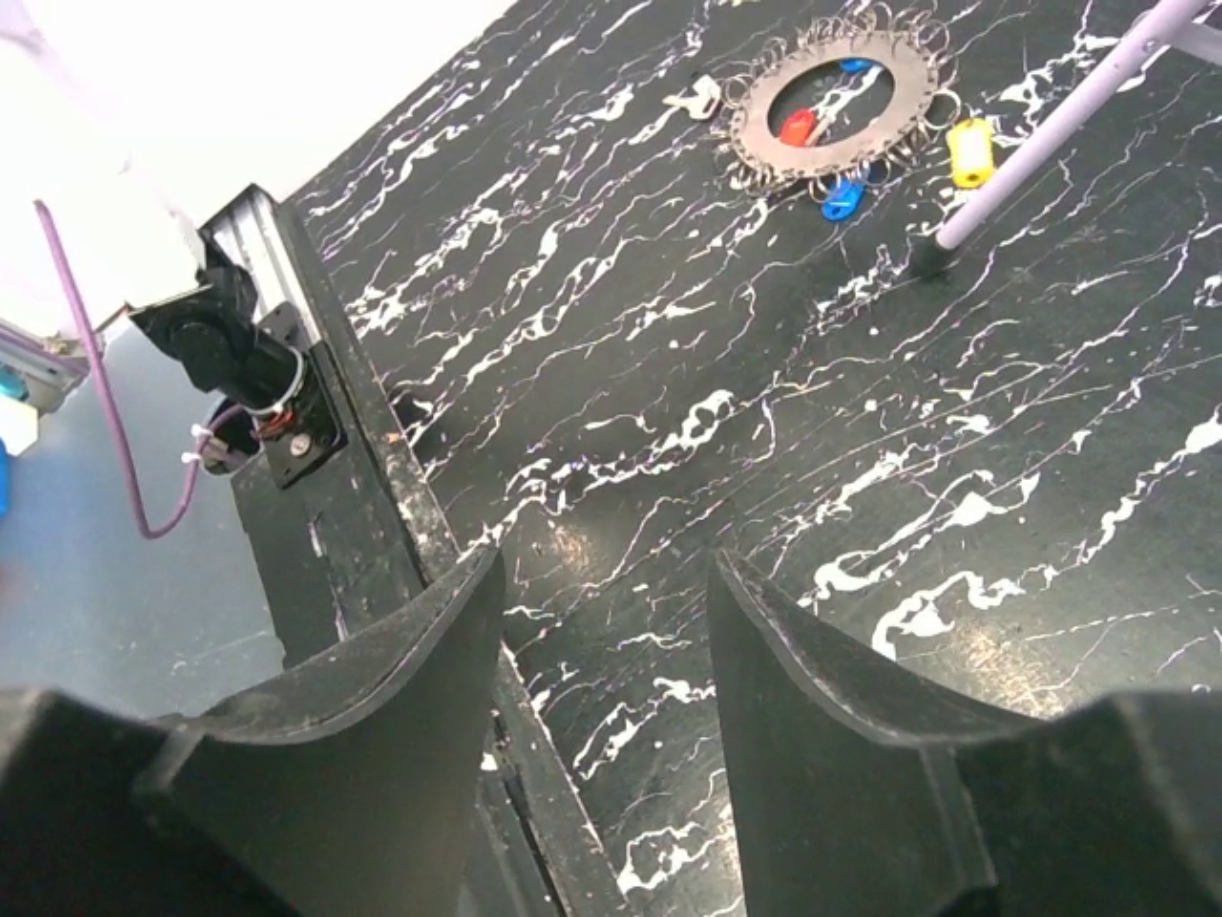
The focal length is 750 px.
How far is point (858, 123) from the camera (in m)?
0.51
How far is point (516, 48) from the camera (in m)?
0.71
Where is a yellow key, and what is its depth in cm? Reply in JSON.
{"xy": [969, 142], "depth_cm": 45.8}
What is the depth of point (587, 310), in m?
0.54
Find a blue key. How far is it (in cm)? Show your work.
Pixel: (846, 195)
Edge pixels: (830, 221), (857, 181)
Apparent size = sqrt((857 - 830)**2 + (221 - 181)**2) = 48 px
Physical size ~ 3.1 cm
Distance from the camera = focal length * physical size / apparent size = 750 * 3.1 / 48 = 48.4 cm
